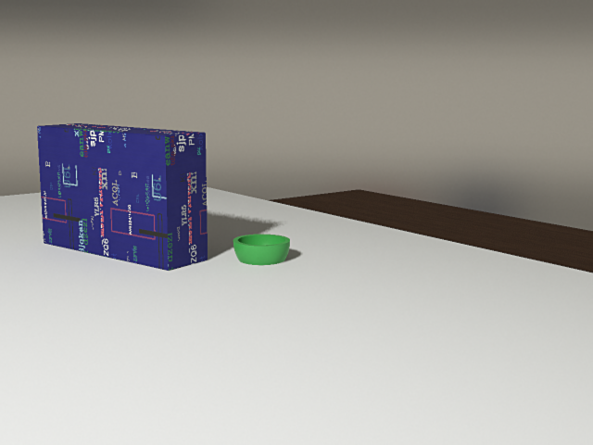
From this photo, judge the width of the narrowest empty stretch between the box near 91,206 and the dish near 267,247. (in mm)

26 mm.

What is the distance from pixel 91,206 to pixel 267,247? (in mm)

192 mm.

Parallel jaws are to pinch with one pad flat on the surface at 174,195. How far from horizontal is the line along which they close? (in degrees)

0°.

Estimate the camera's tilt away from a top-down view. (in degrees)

79°.

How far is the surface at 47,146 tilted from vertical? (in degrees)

0°.

